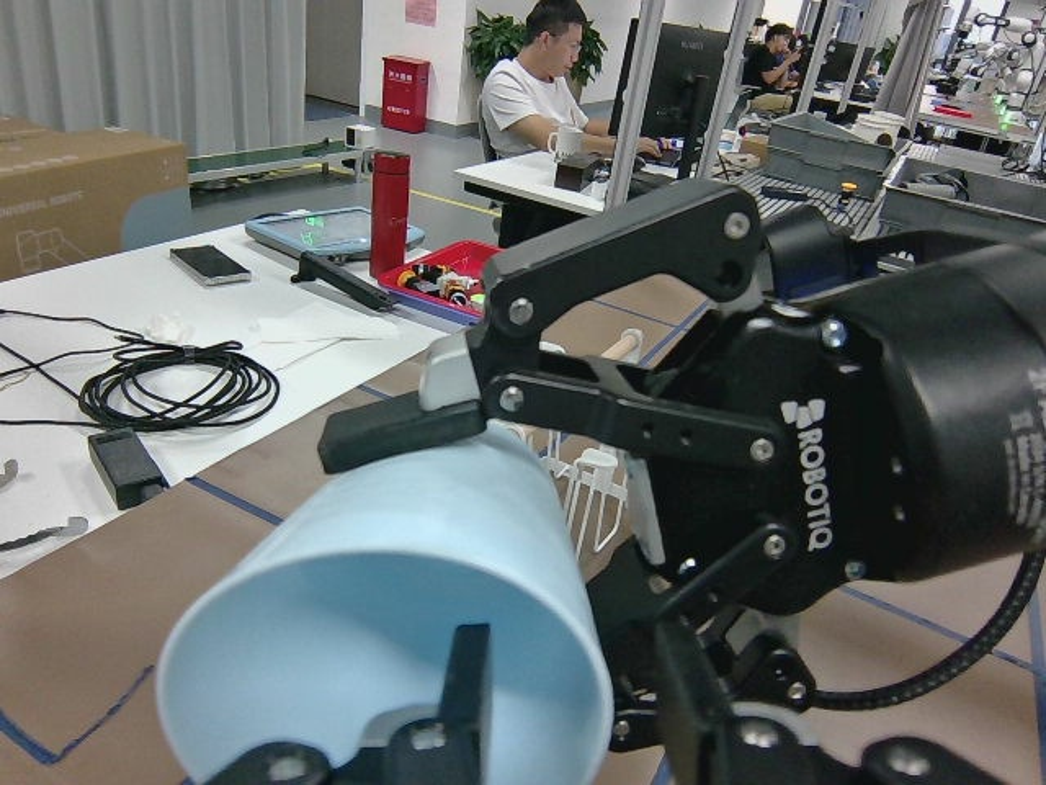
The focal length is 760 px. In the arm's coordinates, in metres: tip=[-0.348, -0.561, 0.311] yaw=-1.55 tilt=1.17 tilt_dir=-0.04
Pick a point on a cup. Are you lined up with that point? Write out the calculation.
Cup: pixel (384, 630)
Spot straight below the gripper: (585, 667)
Offset right in the picture ≈ -0.045 m
Offset up in the picture ≈ 0.018 m
Picture right, in the arm's axes = (cos(yaw), sin(yaw)) = (cos(-1.55), sin(-1.55)) = (0.021, -1.000)
Picture up, in the arm's axes = (-sin(yaw), cos(yaw)) = (1.000, 0.021)
Move = offset right × picture right + offset up × picture up = -0.045 × (0.021, -1.000) + 0.018 × (1.000, 0.021) = (0.017, 0.045) m
Target = tip + move = (-0.348, -0.561) + (0.017, 0.045) = (-0.331, -0.516) m
Length of the move = √(0.017² + 0.045²) = 0.048 m
Lined up (within 0.02 m)? 0.048 ≥ 0.02, so no
